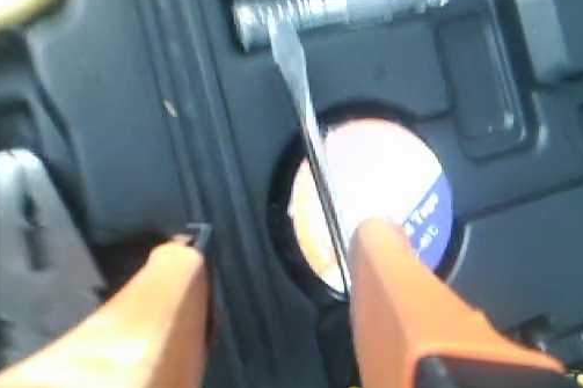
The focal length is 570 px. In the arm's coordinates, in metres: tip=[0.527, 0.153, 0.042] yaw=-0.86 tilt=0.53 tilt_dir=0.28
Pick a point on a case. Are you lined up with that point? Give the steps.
Case: at (569, 228)
Going straight down, the gripper lands at: (256, 247)
Error right in the image ≈ 0.099 m
Error up in the image ≈ 0.005 m
Image right, in the arm's axes = (cos(yaw), sin(yaw)) = (cos(-0.86), sin(-0.86)) = (0.652, -0.758)
Image up, in the arm's axes = (-sin(yaw), cos(yaw)) = (0.758, 0.652)
Move = error right × image right + error up × image up = 0.099 × (0.652, -0.758) + 0.005 × (0.758, 0.652) = (0.068, -0.072) m
Target = tip + move = (0.527, 0.153) + (0.068, -0.072) = (0.595, 0.081) m
Length of the move = √(0.068² + (-0.072)²) = 0.099 m
Lined up (within 0.02 m)? 0.099 ≥ 0.02, so no
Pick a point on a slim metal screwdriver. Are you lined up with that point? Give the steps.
Slim metal screwdriver: at (361, 1)
Going straight down, the gripper lands at: (256, 247)
Error right in the image ≈ 0.028 m
Error up in the image ≈ 0.069 m
Image right, in the arm's axes = (cos(yaw), sin(yaw)) = (cos(-0.86), sin(-0.86)) = (0.652, -0.758)
Image up, in the arm's axes = (-sin(yaw), cos(yaw)) = (0.758, 0.652)
Move = error right × image right + error up × image up = 0.028 × (0.652, -0.758) + 0.069 × (0.758, 0.652) = (0.071, 0.024) m
Target = tip + move = (0.527, 0.153) + (0.071, 0.024) = (0.598, 0.177) m
Length of the move = √(0.071² + 0.024²) = 0.075 m
Lined up (within 0.02 m)? 0.075 ≥ 0.02, so no
